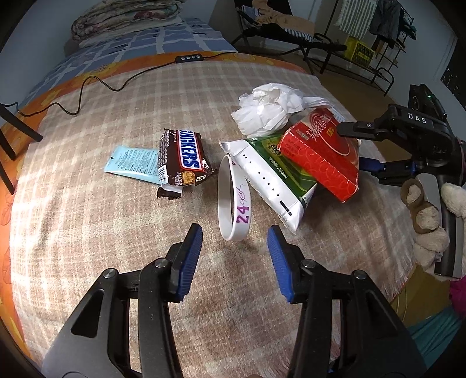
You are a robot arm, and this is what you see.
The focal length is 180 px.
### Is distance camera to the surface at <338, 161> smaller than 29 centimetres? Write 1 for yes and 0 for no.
1

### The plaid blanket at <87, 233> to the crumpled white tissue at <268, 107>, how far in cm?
21.1 centimetres

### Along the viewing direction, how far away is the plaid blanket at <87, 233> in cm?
12.2 centimetres

